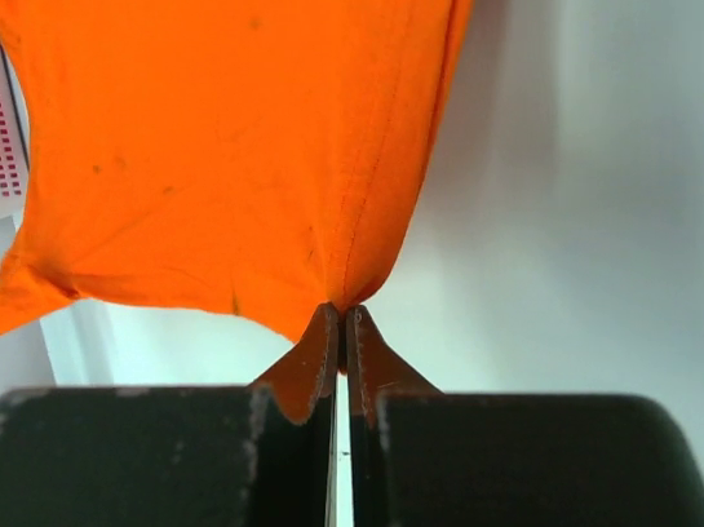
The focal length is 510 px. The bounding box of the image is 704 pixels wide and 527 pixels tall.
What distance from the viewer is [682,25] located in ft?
0.479

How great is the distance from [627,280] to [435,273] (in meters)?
0.080

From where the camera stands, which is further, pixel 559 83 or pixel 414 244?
pixel 414 244

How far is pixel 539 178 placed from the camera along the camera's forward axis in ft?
0.614

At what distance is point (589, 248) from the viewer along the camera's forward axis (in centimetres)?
18.2

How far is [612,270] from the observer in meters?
0.179

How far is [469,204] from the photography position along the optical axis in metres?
0.211

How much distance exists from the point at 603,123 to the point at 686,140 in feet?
0.081

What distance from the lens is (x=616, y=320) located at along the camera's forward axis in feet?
0.600

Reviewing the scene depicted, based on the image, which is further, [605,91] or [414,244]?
[414,244]

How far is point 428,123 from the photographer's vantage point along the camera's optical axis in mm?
188

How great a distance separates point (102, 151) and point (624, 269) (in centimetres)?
39.1

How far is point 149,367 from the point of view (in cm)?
50.3

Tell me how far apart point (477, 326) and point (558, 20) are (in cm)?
12.4

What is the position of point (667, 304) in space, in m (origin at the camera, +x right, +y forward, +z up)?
(0.106, 0.170, -0.014)

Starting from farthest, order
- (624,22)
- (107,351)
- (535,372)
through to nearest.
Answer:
(107,351), (535,372), (624,22)

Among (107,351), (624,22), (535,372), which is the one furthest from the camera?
(107,351)

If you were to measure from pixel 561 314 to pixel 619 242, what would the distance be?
0.037 m

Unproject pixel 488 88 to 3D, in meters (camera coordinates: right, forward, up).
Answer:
(0.052, 0.190, 0.066)

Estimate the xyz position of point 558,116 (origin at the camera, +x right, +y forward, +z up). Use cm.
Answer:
(7.3, 17.6, 5.2)

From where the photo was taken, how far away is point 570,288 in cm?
19.1

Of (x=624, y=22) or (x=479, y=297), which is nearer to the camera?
(x=624, y=22)

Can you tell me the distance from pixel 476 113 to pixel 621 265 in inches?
3.06
